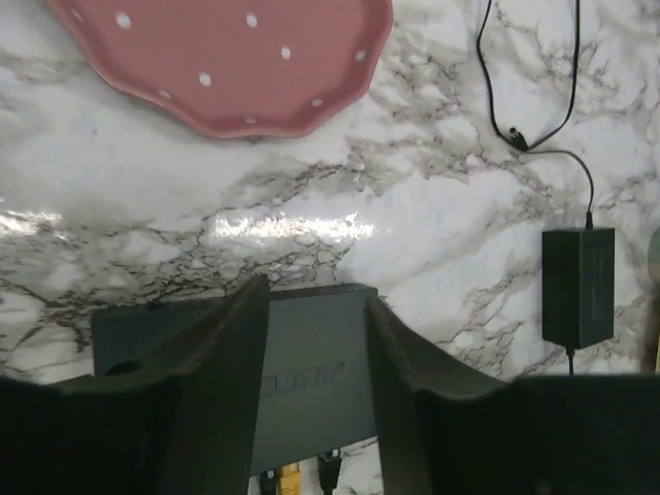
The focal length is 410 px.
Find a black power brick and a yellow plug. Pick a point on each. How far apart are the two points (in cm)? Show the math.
Black power brick: at (579, 255), depth ~ 34.4 cm
Yellow plug: at (290, 473), depth ~ 24.4 cm
Offset across the image ~ 27.2 cm
Depth offset = 34.4 - 24.4 = 10.0 cm
Total distance = sqrt(offset across the image**2 + depth offset**2) = sqrt(27.2**2 + 10.0**2) = 29.0 cm
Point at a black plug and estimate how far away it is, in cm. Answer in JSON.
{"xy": [331, 459], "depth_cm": 25.8}
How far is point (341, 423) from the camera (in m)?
0.249
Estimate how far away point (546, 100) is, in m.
0.365
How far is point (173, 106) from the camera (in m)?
0.200
